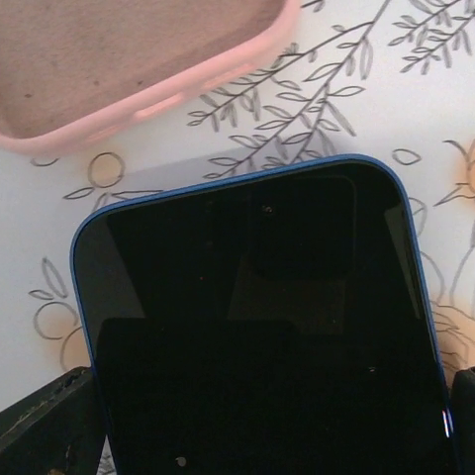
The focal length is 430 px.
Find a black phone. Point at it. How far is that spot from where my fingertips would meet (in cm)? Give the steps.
Where the fingertips would meet: at (280, 391), depth ≈ 9.5 cm
Black phone: at (247, 274), depth ≈ 8.8 cm
Ahead = object depth - fingertip depth = 8.8 - 9.5 = -0.7 cm
Right of the fingertips ≈ -0.7 cm
Down from the fingertips ≈ -2.7 cm
Distance = sqrt(ahead^2 + right^2 + down^2) = sqrt((-0.7)^2 + (-0.7)^2 + (-2.7)^2) = 2.9 cm
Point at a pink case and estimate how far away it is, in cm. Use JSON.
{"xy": [47, 37], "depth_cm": 9.6}
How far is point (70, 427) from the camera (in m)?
0.08
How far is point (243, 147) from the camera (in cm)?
9.9
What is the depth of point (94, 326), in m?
0.09
